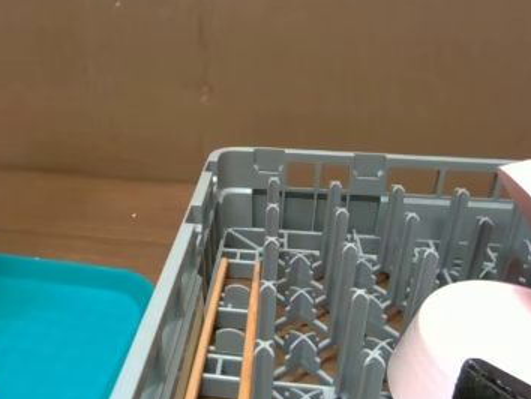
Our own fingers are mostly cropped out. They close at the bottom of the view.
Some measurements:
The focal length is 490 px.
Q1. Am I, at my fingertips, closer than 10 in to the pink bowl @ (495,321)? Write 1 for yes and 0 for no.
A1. 1

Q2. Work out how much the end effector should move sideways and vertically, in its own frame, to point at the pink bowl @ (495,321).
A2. 0.143 m to the right, then 0.088 m down

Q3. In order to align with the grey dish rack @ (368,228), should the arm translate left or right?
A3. right

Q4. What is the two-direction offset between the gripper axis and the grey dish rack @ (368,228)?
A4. 0.146 m to the right, then 0.151 m down

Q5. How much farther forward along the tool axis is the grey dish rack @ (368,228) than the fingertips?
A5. 0.360 m

